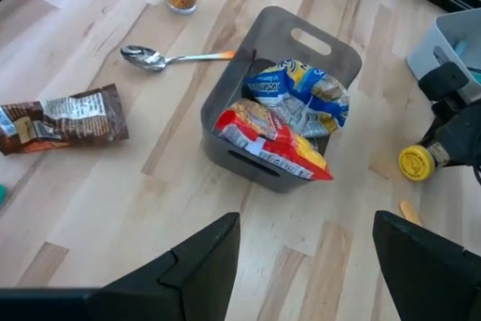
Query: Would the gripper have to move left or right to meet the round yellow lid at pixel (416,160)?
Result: right
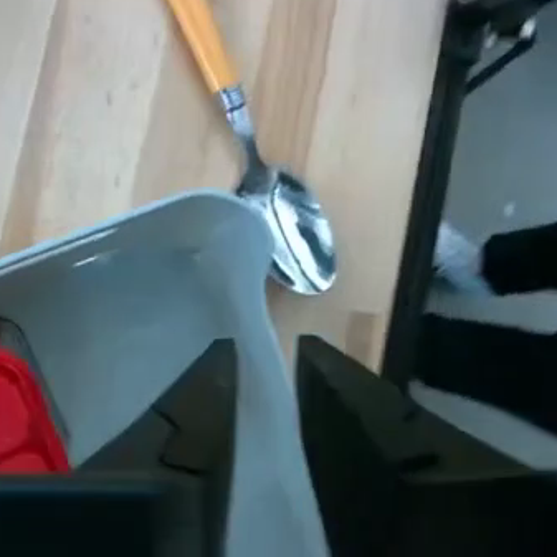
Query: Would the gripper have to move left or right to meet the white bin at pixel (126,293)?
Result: left
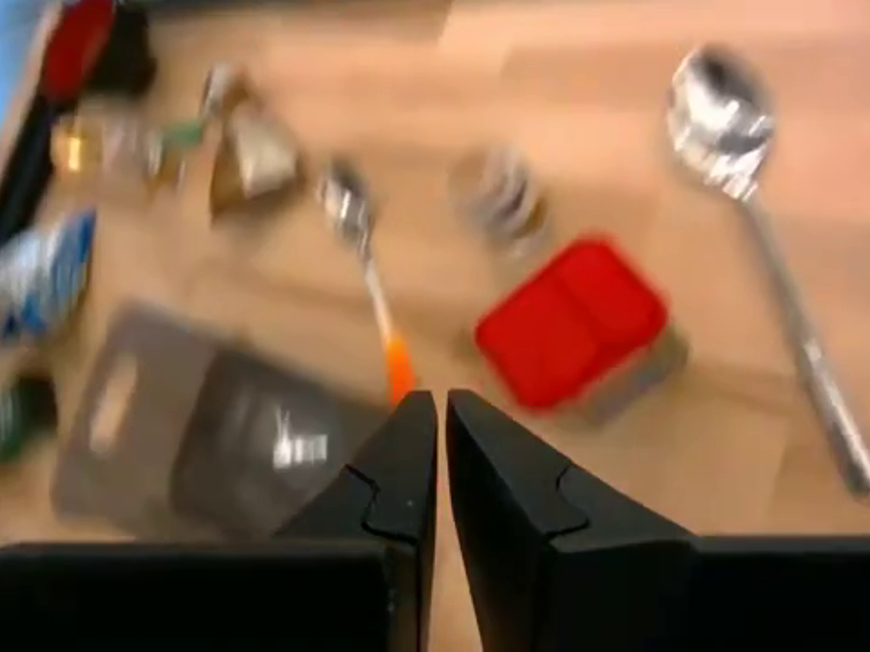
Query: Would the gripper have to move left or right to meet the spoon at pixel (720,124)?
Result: right
